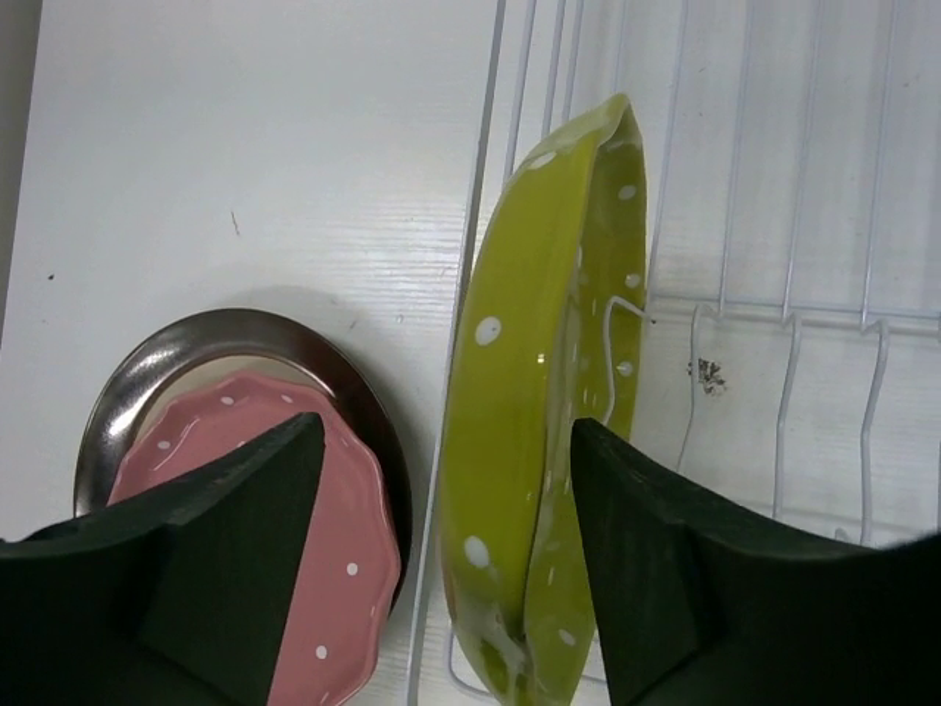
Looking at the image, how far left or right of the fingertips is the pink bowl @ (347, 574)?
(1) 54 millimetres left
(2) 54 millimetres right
1
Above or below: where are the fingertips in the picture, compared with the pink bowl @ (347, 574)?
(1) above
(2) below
1
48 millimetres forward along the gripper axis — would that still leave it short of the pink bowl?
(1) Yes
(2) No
2
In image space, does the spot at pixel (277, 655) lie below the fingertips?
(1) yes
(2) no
1
